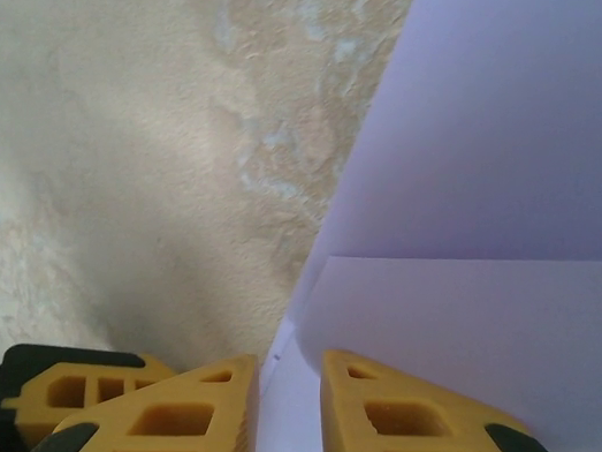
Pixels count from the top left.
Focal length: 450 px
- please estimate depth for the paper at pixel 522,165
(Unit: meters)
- 0.070 m
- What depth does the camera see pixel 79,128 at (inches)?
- 5.9 in
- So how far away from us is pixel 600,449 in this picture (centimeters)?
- 7.5 cm
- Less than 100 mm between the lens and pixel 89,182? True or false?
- false
